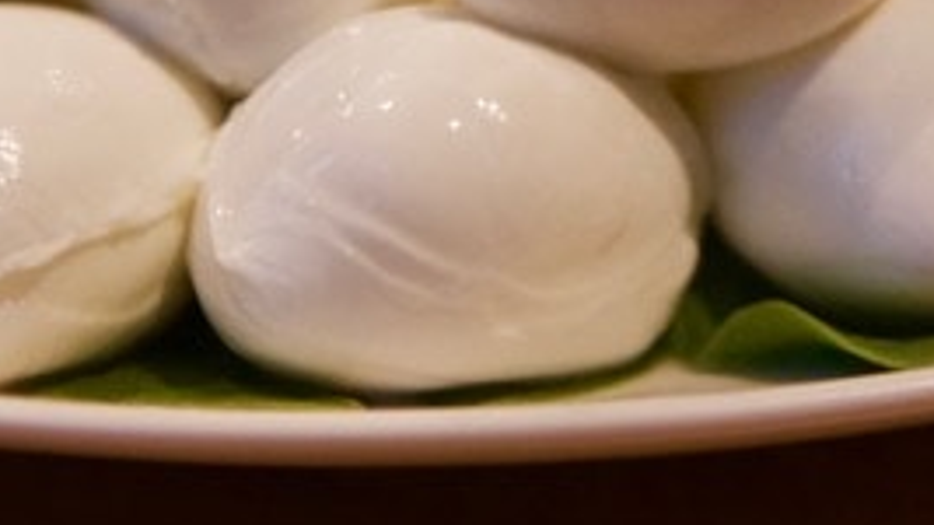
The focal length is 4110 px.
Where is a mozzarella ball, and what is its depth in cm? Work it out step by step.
Position in the image: (446, 211)
Endpoints: (197, 218), (704, 197)
Apparent size = sqrt((704 - 197)^2 + (218 - 197)^2) = 507 px
True size ≈ 4.2 cm
Depth = focal length * true size / apparent size = 4110 * 4.2 / 507 = 34.0 cm
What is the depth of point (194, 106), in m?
0.355
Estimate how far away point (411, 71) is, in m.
0.343
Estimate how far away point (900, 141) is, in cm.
35.1
